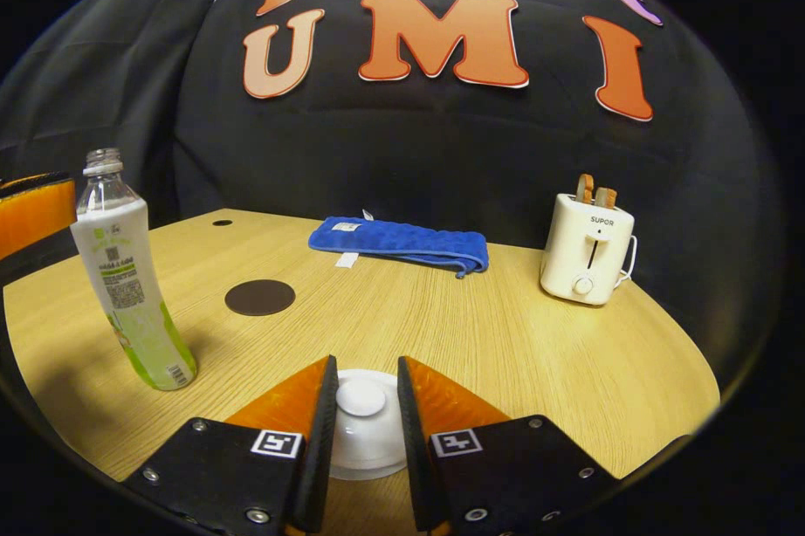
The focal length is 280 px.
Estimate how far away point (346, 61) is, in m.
0.503
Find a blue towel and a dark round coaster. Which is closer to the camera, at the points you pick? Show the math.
Blue towel: pixel (398, 240), depth: about 50.2 cm
Dark round coaster: pixel (262, 297), depth: about 32.8 cm
Comparison: 32.8 < 50.2
Closer: dark round coaster
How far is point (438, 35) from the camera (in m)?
0.396
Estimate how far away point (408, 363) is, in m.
0.137
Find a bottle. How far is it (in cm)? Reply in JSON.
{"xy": [141, 340], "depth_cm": 13.3}
